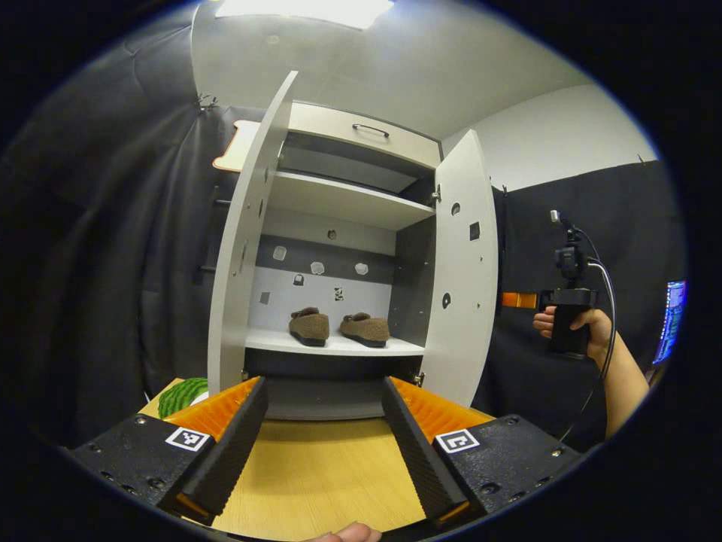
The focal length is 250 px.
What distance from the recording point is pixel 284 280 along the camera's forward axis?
2.398ft

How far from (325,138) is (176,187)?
1.905 ft

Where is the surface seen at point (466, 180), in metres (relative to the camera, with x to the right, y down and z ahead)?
(0.260, -0.243, 0.502)

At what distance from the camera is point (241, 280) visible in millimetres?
305

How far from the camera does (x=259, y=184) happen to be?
1.034 ft

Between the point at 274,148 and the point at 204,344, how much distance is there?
0.751 metres

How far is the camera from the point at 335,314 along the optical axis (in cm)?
79.3

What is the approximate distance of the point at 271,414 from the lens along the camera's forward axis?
1.420 feet

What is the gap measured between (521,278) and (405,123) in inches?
67.58

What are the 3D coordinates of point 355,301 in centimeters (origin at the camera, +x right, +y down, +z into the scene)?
(-1.8, 11.9, 81.9)

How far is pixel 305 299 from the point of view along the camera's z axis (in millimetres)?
755

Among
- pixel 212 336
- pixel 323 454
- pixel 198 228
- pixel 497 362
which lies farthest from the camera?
pixel 497 362

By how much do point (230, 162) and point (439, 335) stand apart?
94.6cm

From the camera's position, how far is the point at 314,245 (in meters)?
0.773

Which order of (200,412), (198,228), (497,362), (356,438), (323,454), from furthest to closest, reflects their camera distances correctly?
(497,362) → (198,228) → (356,438) → (323,454) → (200,412)

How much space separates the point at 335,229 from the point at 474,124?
1882 mm

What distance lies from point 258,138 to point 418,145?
576 millimetres

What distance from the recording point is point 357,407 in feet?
1.815

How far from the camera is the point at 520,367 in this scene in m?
1.085

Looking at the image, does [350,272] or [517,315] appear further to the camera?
[517,315]

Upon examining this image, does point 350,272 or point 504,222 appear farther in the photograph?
point 504,222

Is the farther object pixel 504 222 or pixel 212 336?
pixel 504 222

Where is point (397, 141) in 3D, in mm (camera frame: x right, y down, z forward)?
(124, -442, 630)
